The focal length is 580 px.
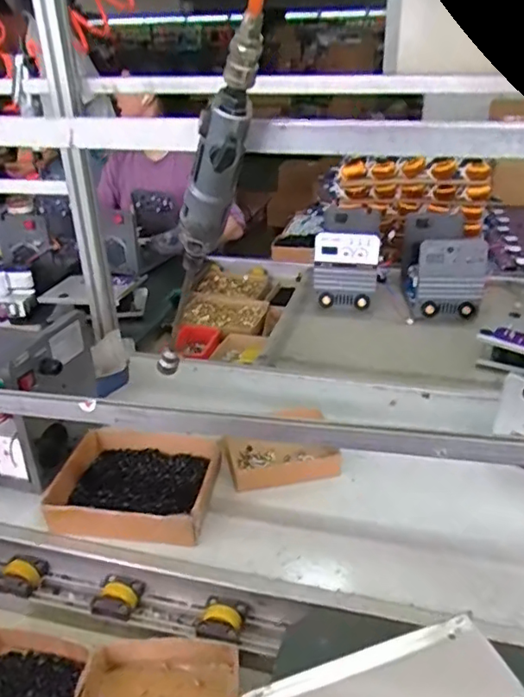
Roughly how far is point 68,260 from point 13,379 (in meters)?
0.984

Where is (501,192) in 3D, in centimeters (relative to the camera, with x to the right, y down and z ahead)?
(99.6, -64.7, 240.5)

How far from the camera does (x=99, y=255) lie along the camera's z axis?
1196 mm

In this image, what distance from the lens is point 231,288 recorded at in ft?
5.683

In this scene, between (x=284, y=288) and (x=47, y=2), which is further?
(x=284, y=288)

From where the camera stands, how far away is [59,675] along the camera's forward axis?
730mm

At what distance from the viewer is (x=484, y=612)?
70.7cm

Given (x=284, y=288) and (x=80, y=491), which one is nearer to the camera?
(x=80, y=491)

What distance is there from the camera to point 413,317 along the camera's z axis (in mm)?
1442

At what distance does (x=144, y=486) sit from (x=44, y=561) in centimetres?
17.2

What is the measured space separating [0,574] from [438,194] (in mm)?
1420

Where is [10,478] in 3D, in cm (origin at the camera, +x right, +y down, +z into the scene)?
(-39.4, 20.4, 91.5)

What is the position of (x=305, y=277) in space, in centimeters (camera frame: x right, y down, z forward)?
(12.7, -20.9, 170.3)

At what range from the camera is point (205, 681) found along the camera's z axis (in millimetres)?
710

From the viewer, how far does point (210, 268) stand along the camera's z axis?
180.7 cm

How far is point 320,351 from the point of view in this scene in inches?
51.85

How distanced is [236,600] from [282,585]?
64 millimetres

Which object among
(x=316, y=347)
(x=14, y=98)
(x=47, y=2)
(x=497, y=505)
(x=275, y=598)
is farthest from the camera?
(x=316, y=347)

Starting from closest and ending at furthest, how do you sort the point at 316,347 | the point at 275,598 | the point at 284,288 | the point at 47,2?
the point at 275,598 → the point at 47,2 → the point at 316,347 → the point at 284,288

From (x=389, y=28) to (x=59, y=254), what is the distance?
3.731 feet

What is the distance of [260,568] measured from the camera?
790 millimetres

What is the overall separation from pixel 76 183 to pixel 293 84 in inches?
18.43
